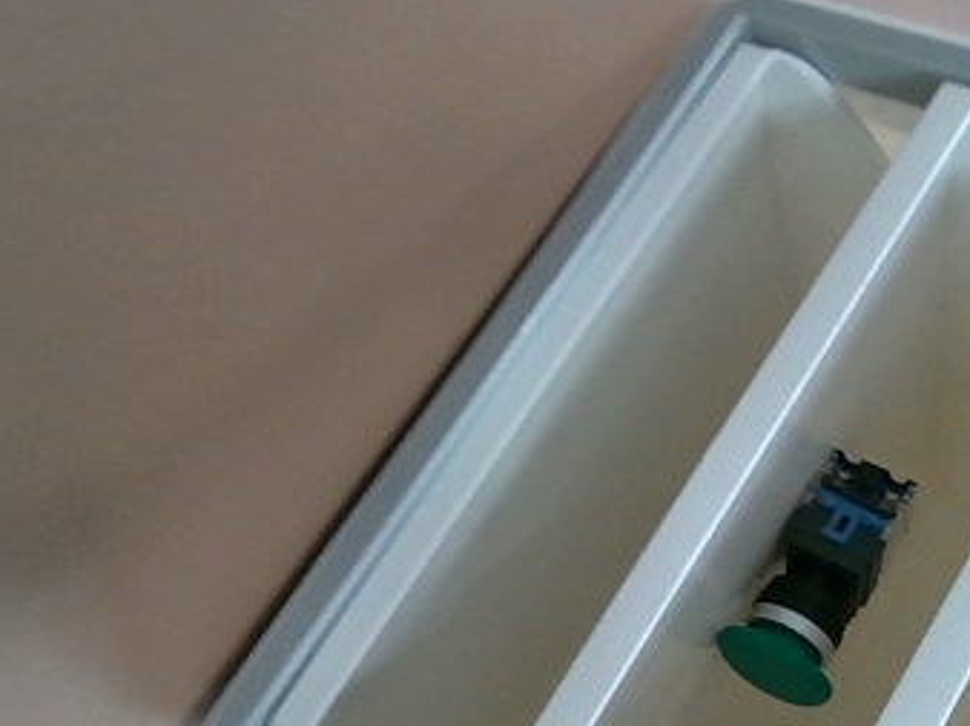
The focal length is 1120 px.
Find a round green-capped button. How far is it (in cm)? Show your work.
Position in the image: (822, 572)
Edges: (762, 689), (869, 460)
Size in pixels = sqrt((869 - 762)^2 + (689 - 460)^2) = 253 px
Actual size: about 8.2 cm
Distance = focal length * actual size / size in pixels = 1120 * 8.2 / 253 = 36.3 cm
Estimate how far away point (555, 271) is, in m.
0.317
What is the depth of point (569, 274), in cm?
31.8
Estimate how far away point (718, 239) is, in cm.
35.4
